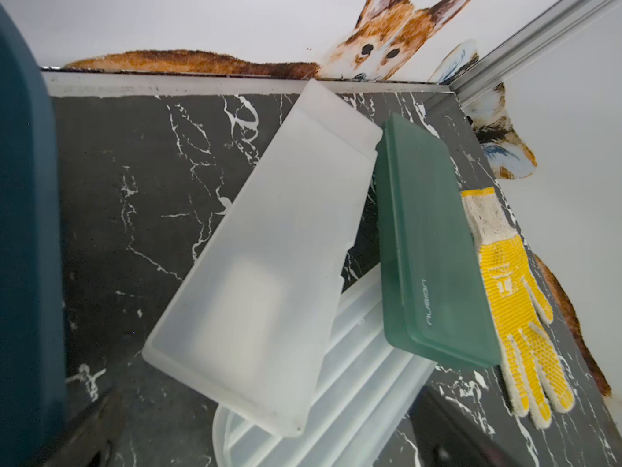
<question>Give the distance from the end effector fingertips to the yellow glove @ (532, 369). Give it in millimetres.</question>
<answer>341 mm</answer>
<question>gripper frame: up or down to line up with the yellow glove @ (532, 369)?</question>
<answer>down</answer>
